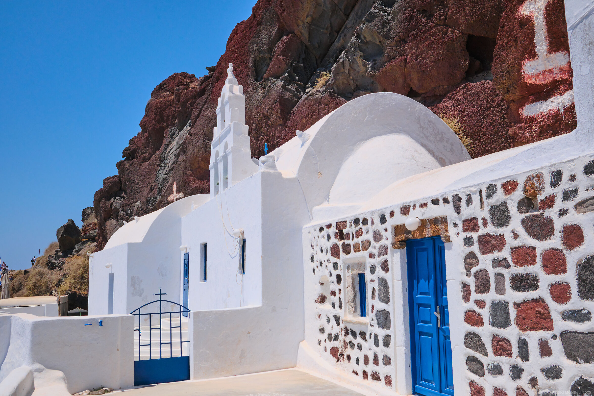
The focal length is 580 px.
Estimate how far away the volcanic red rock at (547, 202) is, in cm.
515.5
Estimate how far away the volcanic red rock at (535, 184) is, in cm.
530.1
